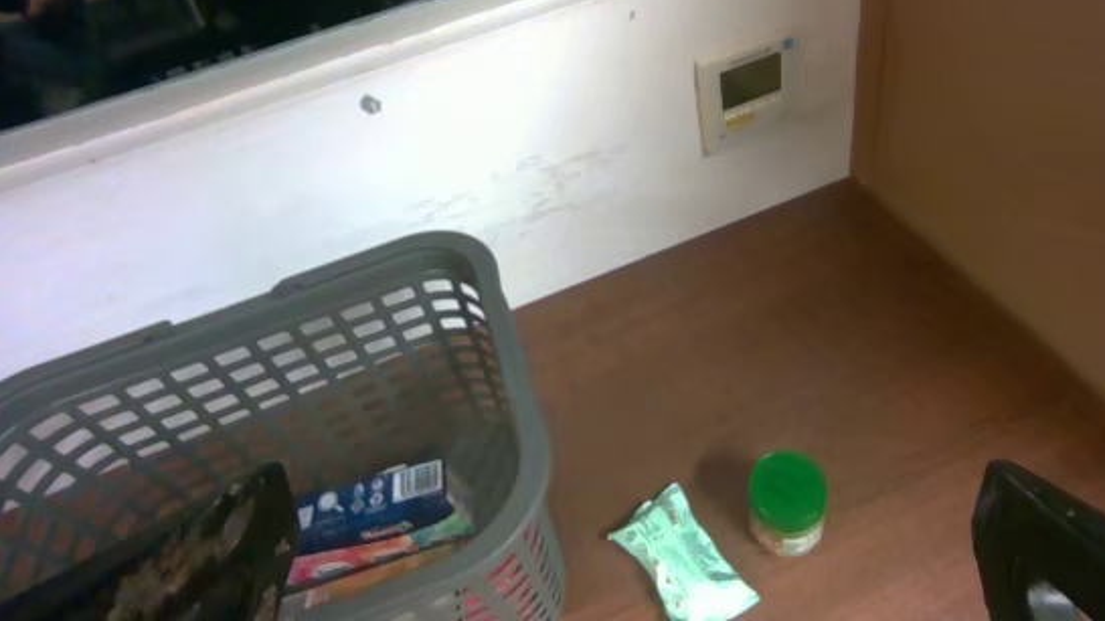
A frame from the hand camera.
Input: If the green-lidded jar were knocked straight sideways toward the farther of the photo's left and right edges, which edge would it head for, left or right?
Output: Left
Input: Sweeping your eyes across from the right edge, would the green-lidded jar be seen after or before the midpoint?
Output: Before
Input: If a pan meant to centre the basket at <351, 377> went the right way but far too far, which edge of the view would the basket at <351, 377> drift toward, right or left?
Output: Right
